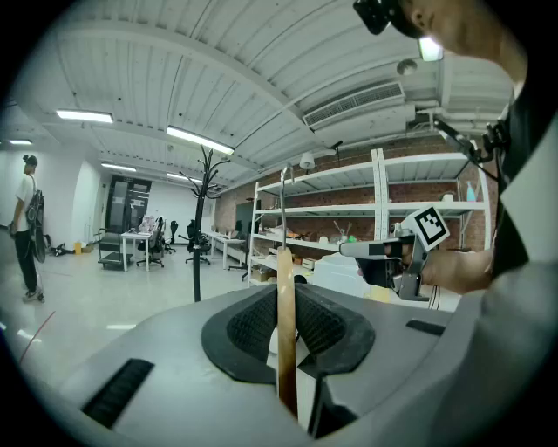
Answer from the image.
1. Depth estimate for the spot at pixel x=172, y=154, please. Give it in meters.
about 2.834 meters
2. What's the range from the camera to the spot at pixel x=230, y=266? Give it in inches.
about 122.8 inches
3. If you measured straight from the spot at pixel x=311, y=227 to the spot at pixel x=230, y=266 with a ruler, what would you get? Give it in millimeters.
about 2273 millimeters
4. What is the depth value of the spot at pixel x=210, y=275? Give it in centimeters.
about 265.0 centimeters
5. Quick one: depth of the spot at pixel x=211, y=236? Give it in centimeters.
about 405.3 centimeters
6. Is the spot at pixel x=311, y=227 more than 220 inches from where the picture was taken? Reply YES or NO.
NO
